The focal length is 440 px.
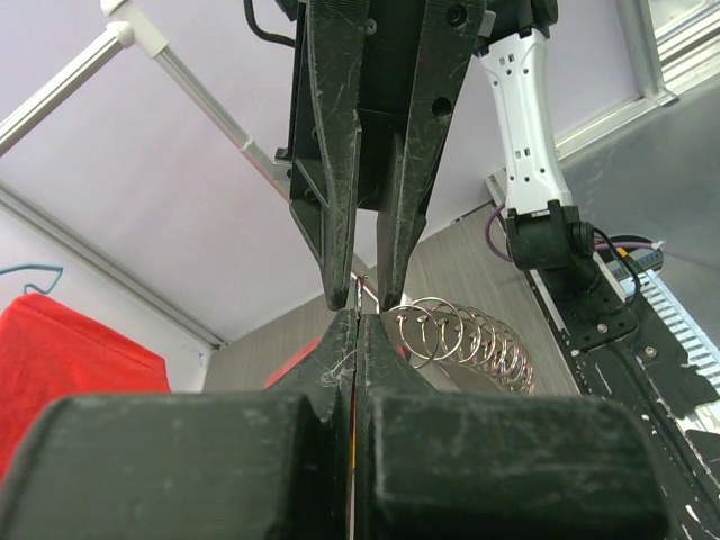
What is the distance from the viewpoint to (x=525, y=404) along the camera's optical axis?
3.5cm

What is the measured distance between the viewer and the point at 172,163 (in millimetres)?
770

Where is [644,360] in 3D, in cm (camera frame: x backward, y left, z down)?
(-46.8, -30.4, 9.5)

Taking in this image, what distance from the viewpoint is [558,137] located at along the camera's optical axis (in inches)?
29.77

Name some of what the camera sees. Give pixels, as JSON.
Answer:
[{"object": "ring chain", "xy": [473, 338]}]

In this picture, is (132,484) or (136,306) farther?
(136,306)

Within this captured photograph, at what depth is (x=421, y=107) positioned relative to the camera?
164 millimetres

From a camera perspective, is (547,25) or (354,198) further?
(547,25)

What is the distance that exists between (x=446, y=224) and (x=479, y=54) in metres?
0.42

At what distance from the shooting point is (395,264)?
158 mm

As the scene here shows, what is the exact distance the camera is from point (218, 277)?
0.94 metres

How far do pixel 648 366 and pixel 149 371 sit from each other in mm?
682

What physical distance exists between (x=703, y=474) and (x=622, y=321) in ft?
0.55

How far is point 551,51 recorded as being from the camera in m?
0.67

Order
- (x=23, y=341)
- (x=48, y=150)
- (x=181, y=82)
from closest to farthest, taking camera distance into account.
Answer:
1. (x=181, y=82)
2. (x=23, y=341)
3. (x=48, y=150)

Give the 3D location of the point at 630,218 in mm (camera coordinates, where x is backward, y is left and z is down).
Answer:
(-589, -364, -72)

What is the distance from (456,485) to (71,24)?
2.628ft

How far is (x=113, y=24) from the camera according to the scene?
416 mm
